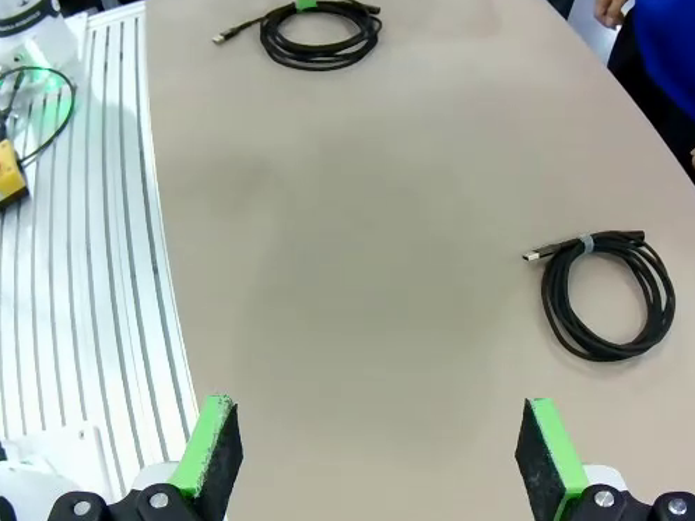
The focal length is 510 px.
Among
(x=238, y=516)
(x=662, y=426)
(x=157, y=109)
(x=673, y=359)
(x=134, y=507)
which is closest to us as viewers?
(x=134, y=507)

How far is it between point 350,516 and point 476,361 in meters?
0.164

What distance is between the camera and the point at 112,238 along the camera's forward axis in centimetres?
62.8

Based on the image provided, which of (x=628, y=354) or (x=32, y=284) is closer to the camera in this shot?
(x=628, y=354)

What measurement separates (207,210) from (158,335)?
187mm

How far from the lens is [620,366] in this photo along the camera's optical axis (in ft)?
1.340

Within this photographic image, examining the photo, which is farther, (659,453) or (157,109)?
(157,109)

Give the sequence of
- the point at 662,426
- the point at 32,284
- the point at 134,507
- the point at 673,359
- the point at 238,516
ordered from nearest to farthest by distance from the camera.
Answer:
the point at 134,507
the point at 238,516
the point at 662,426
the point at 673,359
the point at 32,284

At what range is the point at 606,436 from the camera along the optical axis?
0.378 meters

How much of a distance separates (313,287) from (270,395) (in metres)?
0.103

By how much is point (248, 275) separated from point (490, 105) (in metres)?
0.338

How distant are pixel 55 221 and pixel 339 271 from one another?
458mm

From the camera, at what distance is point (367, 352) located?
412 millimetres

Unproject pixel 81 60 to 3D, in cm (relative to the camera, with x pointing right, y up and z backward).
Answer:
(-49.9, 37.5, -80.7)

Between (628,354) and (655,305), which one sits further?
(655,305)

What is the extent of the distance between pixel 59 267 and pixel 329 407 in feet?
1.457

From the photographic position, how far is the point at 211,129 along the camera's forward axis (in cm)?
52.6

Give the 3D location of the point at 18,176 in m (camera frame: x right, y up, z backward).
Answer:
(-0.482, 0.125, -0.626)

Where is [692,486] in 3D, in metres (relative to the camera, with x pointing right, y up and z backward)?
(0.314, -0.206, -0.352)

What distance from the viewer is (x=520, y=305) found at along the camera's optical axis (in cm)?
43.6

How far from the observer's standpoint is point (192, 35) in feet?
1.995

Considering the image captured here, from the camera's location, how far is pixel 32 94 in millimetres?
751

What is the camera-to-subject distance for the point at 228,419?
5.27 inches
